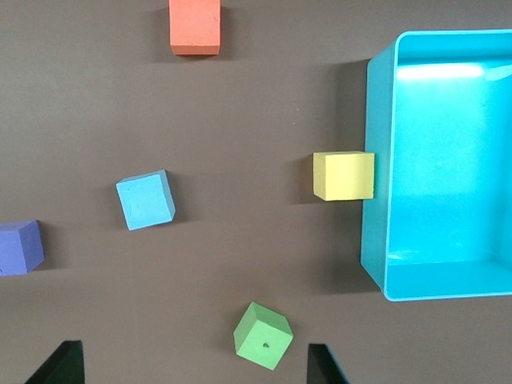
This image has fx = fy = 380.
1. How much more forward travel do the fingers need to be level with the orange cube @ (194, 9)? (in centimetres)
Projected onto the approach axis, the distance from the fingertips to the orange cube @ (194, 9) comes to 30.9 centimetres.
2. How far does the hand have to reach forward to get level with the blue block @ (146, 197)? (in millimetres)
The along-axis distance from the fingertips to the blue block @ (146, 197) works out to 327 millimetres.
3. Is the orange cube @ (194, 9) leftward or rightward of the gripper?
To center on the orange cube @ (194, 9), the arm must translate left.
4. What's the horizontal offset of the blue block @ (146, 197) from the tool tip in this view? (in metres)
To be in line with the blue block @ (146, 197), the fingertips should slide 0.084 metres left.
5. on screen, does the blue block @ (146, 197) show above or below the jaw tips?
In the picture, the blue block @ (146, 197) is above the jaw tips.
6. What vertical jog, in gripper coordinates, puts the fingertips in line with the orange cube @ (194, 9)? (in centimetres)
The up/down move of the end effector in its own frame that lines it up with the orange cube @ (194, 9) is 26.3 centimetres up.
